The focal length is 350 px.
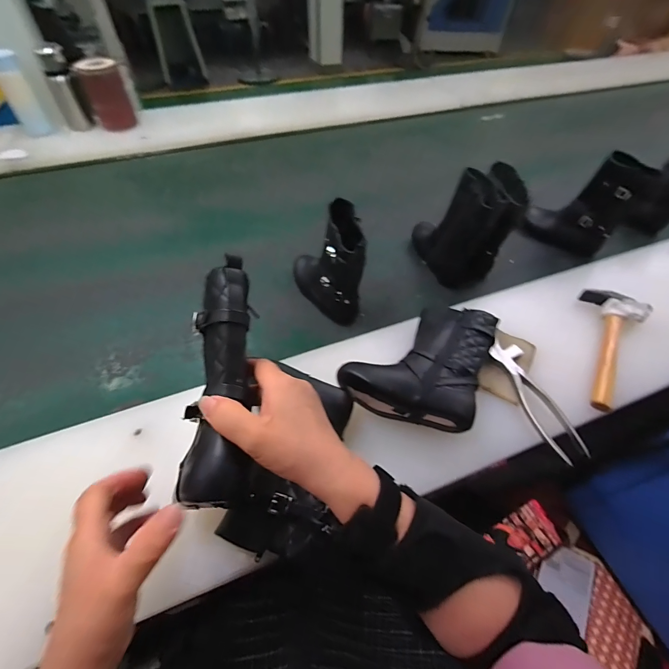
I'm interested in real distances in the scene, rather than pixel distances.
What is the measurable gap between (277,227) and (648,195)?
0.736m

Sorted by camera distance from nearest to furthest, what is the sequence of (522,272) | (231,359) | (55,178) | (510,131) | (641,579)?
(231,359) → (641,579) → (522,272) → (55,178) → (510,131)

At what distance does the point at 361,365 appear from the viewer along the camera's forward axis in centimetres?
46.2

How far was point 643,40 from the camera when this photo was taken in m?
1.875

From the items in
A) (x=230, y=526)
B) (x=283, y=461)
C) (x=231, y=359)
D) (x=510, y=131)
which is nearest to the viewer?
(x=283, y=461)

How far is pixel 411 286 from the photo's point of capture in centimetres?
70.6

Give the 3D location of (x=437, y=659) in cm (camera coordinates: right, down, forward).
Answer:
(11.2, 35.3, 38.2)

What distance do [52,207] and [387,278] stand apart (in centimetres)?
83.8

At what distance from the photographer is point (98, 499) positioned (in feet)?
0.890

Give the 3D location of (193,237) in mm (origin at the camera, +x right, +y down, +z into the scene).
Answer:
(-328, -225, 818)

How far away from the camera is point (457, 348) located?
485 mm

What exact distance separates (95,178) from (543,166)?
1.352 meters

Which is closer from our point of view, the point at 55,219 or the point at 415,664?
the point at 415,664

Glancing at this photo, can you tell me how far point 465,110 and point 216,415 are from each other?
1516mm

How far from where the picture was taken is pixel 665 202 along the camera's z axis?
29.61 inches

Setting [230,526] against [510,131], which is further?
[510,131]

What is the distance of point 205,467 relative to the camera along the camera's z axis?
26.8cm

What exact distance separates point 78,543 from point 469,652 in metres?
0.288

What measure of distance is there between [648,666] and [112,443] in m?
0.851

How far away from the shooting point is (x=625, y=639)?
20.17 inches

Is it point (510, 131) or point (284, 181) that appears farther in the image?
point (510, 131)

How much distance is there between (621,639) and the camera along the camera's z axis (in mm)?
512

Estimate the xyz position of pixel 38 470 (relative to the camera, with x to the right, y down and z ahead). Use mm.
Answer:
(-360, 166, 427)
